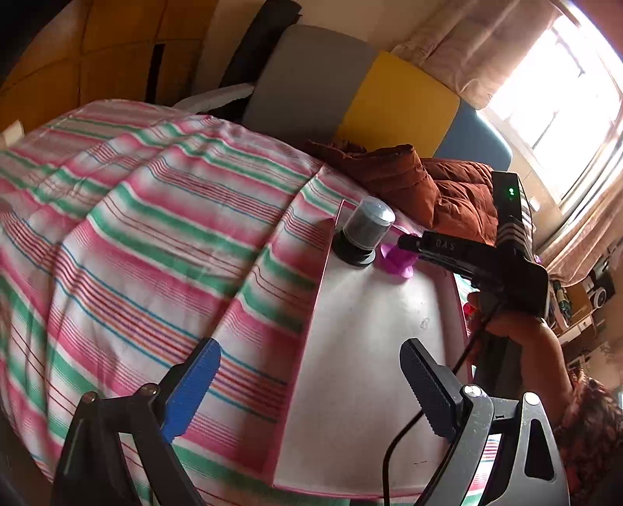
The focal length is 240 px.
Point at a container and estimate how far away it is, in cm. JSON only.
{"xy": [364, 232], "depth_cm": 24.4}
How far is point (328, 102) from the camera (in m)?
0.73
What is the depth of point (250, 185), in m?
0.29
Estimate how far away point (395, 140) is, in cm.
77.7
